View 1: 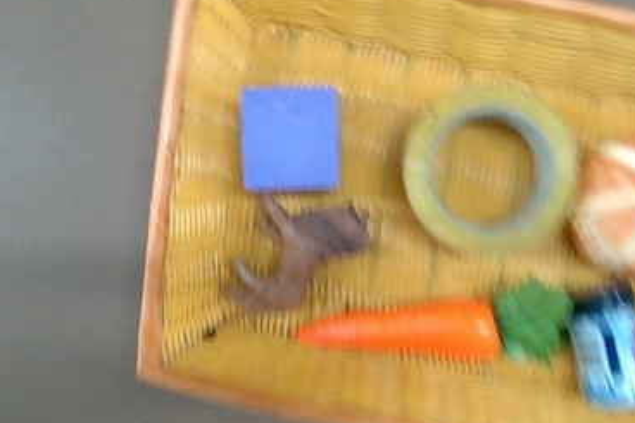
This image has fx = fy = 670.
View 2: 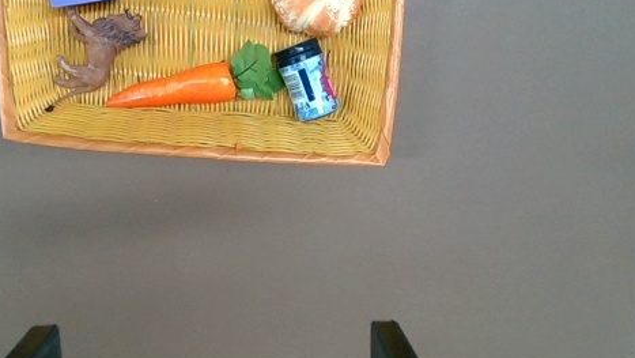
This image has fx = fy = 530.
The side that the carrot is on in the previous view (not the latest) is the right.
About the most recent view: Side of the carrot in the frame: left.
